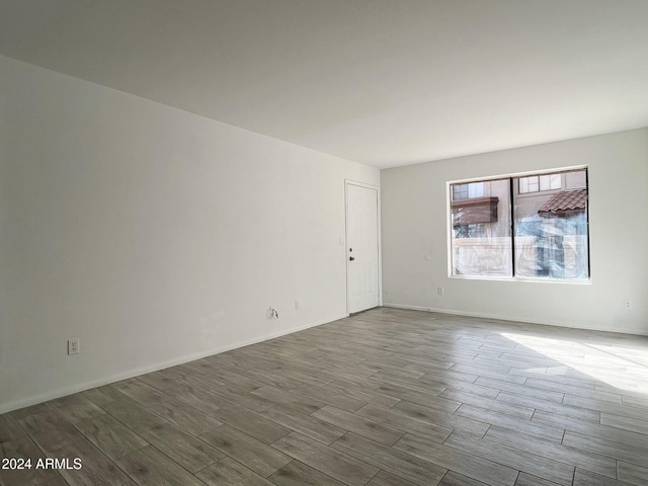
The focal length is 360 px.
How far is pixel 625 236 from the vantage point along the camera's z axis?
4.64 meters

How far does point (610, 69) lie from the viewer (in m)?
2.97

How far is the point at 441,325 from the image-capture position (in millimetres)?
5188

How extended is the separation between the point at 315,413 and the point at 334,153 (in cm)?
398

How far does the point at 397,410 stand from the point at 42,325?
2.77 meters

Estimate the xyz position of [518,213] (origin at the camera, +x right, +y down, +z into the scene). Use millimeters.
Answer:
(2999, -460, 5582)

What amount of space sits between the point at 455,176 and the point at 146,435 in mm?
5497

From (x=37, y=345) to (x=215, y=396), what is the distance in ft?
4.59

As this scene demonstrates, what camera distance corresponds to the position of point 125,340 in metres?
3.27

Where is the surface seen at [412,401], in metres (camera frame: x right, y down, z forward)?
(0.66, 1.19, 2.72)

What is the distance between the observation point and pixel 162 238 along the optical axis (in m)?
3.57

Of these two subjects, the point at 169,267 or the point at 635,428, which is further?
the point at 169,267

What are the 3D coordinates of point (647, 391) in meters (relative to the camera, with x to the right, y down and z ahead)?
(2.58, 1.18, 2.89)

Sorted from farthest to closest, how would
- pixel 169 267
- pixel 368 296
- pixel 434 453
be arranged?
1. pixel 368 296
2. pixel 169 267
3. pixel 434 453

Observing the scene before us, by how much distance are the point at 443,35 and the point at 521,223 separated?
13.0 feet

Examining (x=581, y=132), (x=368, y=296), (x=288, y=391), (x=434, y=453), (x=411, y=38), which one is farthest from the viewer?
(x=368, y=296)

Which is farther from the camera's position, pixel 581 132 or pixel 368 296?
pixel 368 296

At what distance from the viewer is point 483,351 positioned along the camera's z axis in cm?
393

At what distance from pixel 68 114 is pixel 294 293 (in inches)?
124

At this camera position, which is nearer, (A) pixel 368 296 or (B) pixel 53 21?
(B) pixel 53 21

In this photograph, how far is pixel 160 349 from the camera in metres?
3.53

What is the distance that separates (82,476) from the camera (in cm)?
190

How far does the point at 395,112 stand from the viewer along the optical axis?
3859 millimetres
